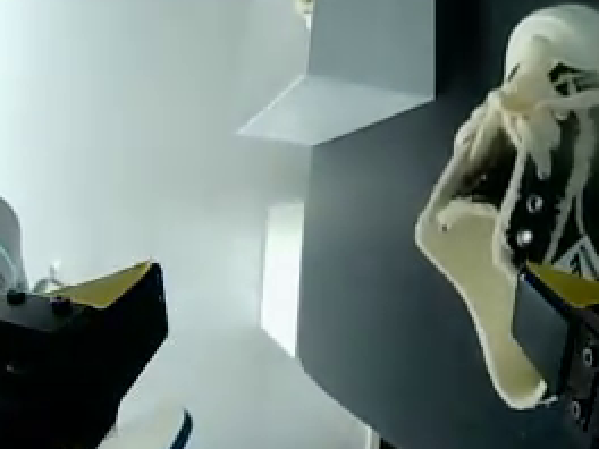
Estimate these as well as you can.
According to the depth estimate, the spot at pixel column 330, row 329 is 704 millimeters from the camera.
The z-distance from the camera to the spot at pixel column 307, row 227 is 826 millimeters.
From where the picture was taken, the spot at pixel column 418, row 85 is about 457 millimeters away.
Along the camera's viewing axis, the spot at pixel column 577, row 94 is 223 millimeters out.
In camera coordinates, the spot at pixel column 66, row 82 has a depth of 1399 millimeters.
